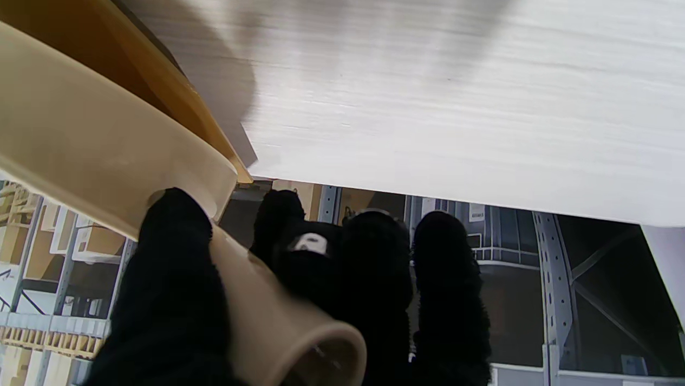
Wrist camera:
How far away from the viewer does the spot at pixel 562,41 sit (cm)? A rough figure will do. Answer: Roughly 13 cm
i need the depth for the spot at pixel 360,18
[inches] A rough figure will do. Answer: Roughly 5 in
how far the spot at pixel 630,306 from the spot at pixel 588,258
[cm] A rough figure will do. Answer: Roughly 8 cm
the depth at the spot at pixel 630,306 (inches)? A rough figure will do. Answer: Roughly 17 in
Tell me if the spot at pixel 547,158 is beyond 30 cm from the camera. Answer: No
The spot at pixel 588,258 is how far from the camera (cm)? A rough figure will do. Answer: Roughly 44 cm
